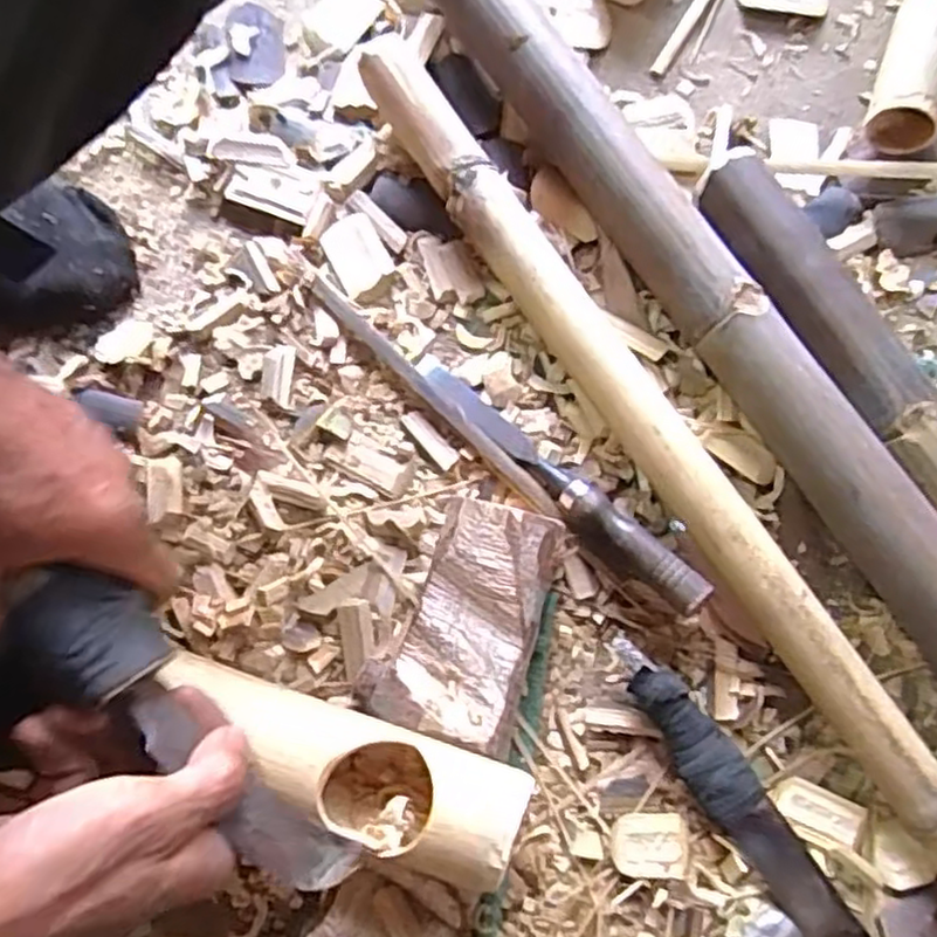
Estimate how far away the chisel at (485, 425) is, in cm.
51.9
